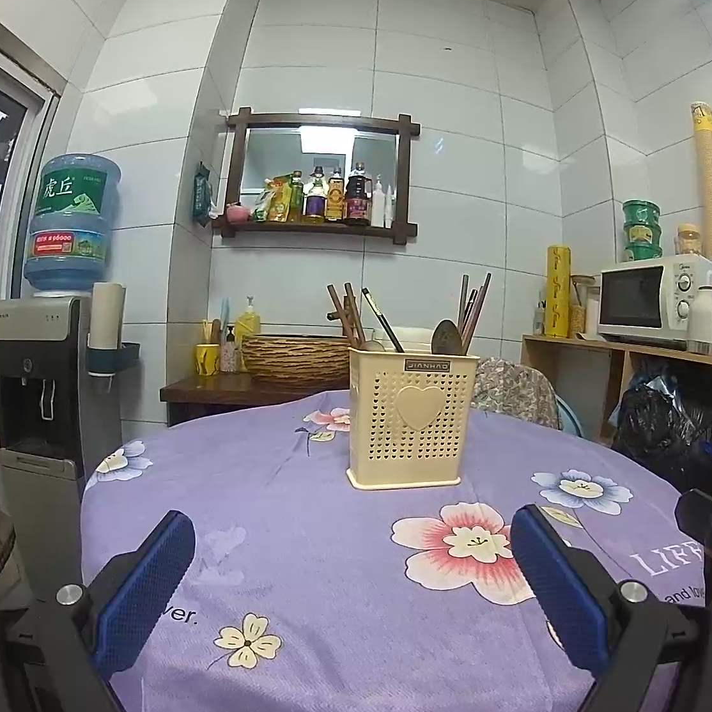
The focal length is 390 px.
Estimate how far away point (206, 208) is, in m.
1.111
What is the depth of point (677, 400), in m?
0.730
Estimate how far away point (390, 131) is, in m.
1.337
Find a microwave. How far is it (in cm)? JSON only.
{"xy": [645, 297], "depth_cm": 91.7}
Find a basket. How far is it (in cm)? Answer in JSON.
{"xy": [407, 401], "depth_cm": 42.3}
